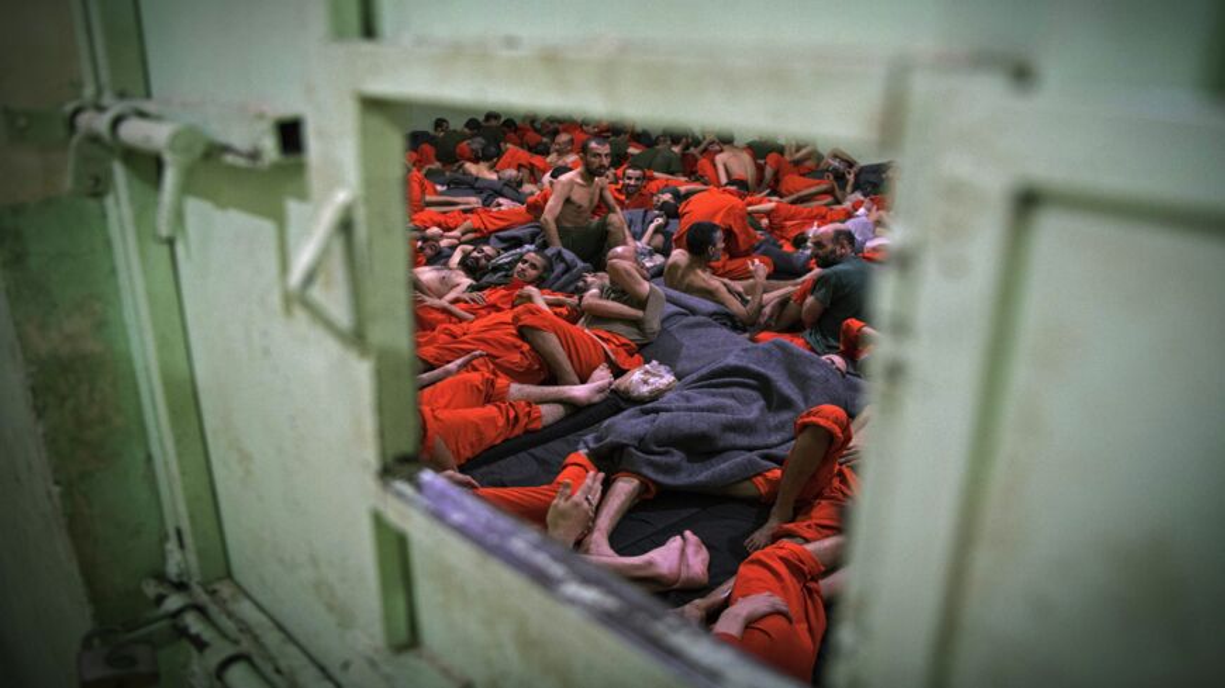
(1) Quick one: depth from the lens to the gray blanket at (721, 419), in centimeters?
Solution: 414.2 centimeters
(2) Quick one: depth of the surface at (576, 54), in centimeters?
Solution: 174.2 centimeters
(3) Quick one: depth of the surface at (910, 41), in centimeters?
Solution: 156.6 centimeters
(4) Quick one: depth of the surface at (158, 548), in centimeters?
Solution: 301.2 centimeters
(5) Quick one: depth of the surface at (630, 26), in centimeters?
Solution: 174.5 centimeters
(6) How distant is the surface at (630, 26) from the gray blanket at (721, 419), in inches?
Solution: 100.8 inches
